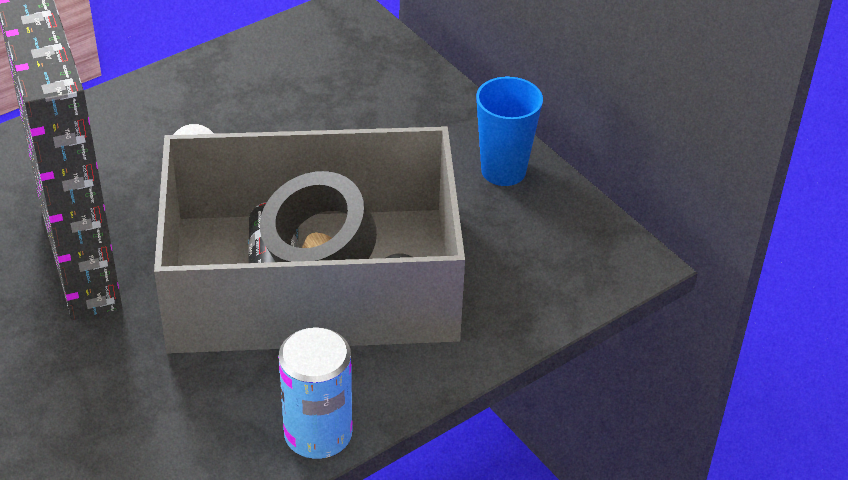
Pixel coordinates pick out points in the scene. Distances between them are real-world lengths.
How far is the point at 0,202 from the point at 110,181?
0.403 feet

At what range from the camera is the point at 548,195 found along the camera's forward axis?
169.3 cm

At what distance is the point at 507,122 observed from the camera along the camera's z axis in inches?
63.86

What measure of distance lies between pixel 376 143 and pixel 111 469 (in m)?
0.44

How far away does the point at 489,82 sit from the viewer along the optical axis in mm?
1662

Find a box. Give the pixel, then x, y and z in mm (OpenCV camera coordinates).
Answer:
(61,154), at (-339, -80, 1389)

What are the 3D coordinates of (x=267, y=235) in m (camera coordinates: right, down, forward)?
(-0.157, -0.005, 1.490)

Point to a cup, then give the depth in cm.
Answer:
[507, 133], 163.5 cm

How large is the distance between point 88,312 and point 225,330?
15.6cm

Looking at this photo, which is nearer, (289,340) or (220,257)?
(289,340)

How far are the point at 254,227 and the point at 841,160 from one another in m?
1.58

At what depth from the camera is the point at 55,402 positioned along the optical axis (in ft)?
4.80

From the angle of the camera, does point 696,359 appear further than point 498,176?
Yes

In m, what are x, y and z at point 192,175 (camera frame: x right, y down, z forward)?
(-0.250, -0.070, 1.604)

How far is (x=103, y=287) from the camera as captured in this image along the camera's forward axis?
1.52m

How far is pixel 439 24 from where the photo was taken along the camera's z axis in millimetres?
2008

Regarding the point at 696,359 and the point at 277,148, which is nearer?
the point at 277,148

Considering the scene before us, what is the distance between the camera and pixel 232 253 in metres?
1.61

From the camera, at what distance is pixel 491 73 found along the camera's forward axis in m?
1.95
